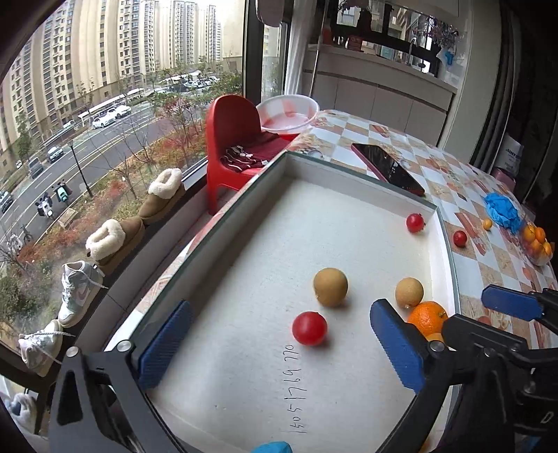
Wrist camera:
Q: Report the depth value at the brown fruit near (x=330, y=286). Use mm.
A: Roughly 141 mm.
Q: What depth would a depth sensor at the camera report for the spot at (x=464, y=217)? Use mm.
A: I'd say 266 mm.
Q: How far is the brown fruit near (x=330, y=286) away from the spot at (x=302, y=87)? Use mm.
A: Roughly 1667 mm in a straight line.
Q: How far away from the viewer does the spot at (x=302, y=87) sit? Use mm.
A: Roughly 1324 mm.
